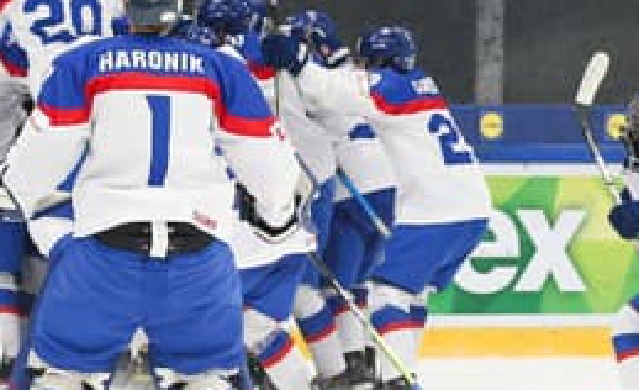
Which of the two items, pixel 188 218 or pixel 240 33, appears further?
pixel 240 33

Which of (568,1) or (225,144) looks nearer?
(225,144)

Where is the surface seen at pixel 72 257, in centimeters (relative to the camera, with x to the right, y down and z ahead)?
(-55, 14, 1283)

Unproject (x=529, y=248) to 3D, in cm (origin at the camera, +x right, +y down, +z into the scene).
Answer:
(81, 21, 2236)

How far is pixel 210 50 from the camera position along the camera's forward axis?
512 inches

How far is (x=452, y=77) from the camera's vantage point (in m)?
26.0

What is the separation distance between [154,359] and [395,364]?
5.94 m

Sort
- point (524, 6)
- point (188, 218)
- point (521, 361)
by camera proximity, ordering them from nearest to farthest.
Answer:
point (188, 218) → point (521, 361) → point (524, 6)

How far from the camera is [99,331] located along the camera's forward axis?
12.8 metres

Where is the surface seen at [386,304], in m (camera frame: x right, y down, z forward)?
(0.22, 0.37, 19.29)

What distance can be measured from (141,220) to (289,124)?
21.4 feet

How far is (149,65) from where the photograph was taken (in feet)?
42.0

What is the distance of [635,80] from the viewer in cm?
2620

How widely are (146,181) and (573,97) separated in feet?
44.2

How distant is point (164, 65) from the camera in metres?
12.8

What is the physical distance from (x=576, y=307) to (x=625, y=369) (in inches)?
195

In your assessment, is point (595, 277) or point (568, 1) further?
point (568, 1)

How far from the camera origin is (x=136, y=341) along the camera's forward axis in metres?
20.5

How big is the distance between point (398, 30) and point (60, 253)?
654 centimetres

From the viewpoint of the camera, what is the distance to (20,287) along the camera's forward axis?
18.7 metres

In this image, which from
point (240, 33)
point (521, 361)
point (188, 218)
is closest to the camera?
point (188, 218)

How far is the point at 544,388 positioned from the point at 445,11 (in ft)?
18.9

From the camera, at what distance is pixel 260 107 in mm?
13008
